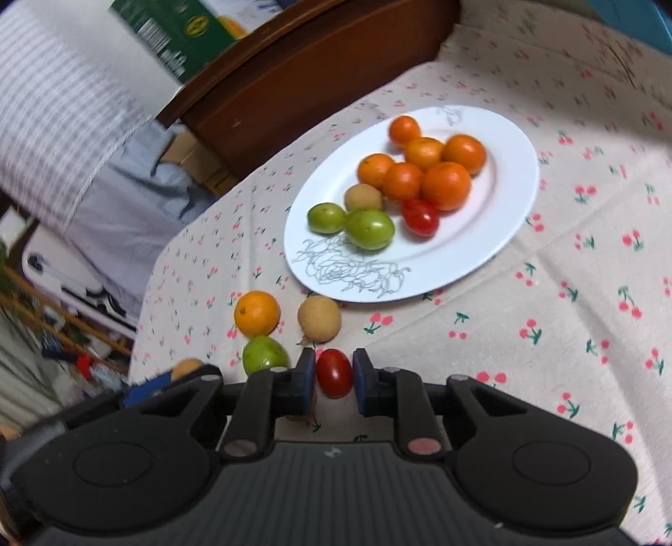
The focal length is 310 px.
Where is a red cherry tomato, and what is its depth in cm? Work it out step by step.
Location: (421, 216)
Edges: (403, 218), (439, 218)
Apparent span = 439 - 403 = 36 px
Physical span ≈ 2.2 cm
Depth = focal length * physical span / apparent span = 310 * 2.2 / 36 = 18.9 cm
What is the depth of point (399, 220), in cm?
21.1
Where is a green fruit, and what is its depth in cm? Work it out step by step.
Location: (369, 228)
Edges: (370, 208), (370, 250)
Apparent span = 250 - 208 = 42 px
Physical span ≈ 2.6 cm
Depth = focal length * physical span / apparent span = 310 * 2.6 / 42 = 19.2 cm
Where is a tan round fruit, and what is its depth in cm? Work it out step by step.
Location: (318, 315)
Edges: (309, 297), (330, 339)
Apparent span = sqrt((330 - 309)^2 + (339 - 297)^2) = 47 px
Physical span ≈ 2.8 cm
Depth = focal length * physical span / apparent span = 310 * 2.8 / 47 = 18.5 cm
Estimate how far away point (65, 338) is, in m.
0.788
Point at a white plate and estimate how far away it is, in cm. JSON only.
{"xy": [411, 266], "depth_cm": 17.5}
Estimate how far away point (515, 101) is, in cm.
22.0
